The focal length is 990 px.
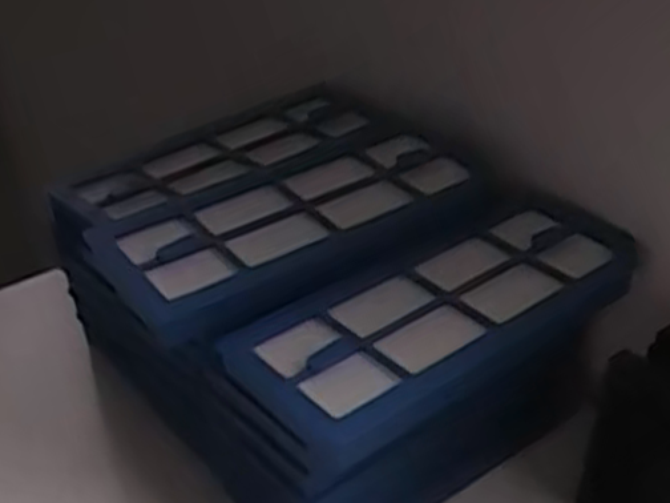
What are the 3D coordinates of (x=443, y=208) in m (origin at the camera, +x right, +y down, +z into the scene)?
(0.056, -0.022, 0.510)

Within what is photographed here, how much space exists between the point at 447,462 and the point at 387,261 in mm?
105

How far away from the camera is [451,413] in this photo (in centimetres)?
45.3

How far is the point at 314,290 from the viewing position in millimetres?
474

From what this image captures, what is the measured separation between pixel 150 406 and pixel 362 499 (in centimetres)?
17.3

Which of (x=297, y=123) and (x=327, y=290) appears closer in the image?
(x=327, y=290)

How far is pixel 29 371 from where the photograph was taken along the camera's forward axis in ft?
2.128

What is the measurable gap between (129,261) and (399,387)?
14.8 centimetres

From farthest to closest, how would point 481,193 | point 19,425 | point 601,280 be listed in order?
point 19,425
point 481,193
point 601,280

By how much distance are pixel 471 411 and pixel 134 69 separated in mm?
884

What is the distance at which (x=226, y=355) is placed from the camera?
44.5cm

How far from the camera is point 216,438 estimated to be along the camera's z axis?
539 mm

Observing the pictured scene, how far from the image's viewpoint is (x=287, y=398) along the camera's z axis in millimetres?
423

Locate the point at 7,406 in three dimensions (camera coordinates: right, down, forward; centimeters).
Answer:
(-20.6, 9.8, 63.1)

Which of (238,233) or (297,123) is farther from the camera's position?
(297,123)

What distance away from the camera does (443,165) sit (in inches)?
21.26

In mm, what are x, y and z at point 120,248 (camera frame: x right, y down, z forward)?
(-103, -1, 481)

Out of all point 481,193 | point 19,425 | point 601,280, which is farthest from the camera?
point 19,425

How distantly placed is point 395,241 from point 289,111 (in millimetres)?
171

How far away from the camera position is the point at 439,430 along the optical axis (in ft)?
1.526

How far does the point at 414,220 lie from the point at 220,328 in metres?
0.116

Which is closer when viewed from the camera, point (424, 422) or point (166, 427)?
point (424, 422)

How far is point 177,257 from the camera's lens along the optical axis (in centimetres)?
48.0
